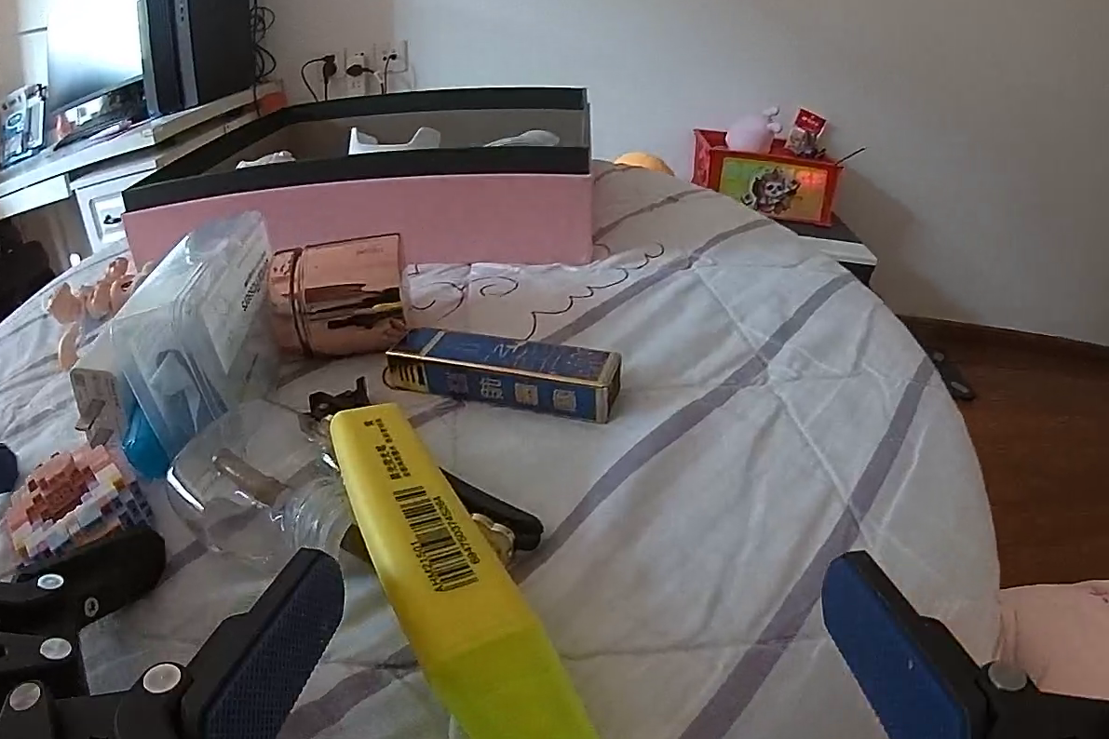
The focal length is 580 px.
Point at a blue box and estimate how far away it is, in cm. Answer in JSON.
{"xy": [530, 375], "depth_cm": 18.0}
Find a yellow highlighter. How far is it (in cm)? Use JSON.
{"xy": [483, 649], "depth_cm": 9.7}
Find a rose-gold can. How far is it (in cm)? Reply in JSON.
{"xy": [333, 296], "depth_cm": 19.1}
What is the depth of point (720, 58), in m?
1.206
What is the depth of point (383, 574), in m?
0.111
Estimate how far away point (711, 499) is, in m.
0.152
